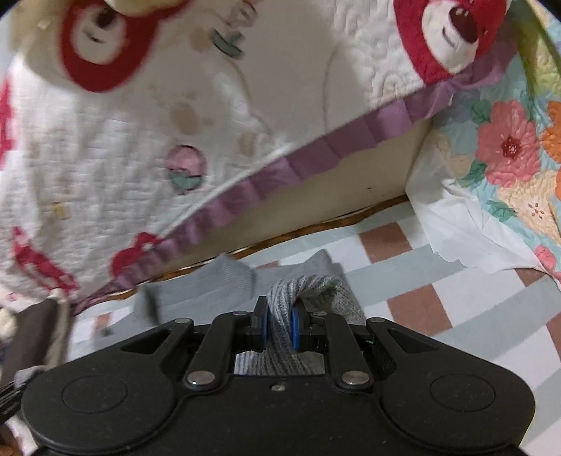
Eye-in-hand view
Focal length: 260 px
[request] Need to know the nearer one: point (x=263, y=322) or the checked mat at pixel (x=438, y=288).
[reply] point (x=263, y=322)
[request] How far from the camera would you say point (x=298, y=313) is (inches)? No need to be exact. Spell it out.
[reply] four inches
[request] camera-to-point (x=123, y=262) minus camera-to-point (x=432, y=257) (inches)? No need to be exact. Spell it out.
[reply] six inches
[request] How far away from the viewer does point (x=168, y=125) sit (inches)? No need to be exact. Spell it out.
[reply] twelve inches
[request] I'm trying to figure out if point (x=295, y=56) or point (x=243, y=183) is closer to the camera. Which?
[reply] point (x=295, y=56)
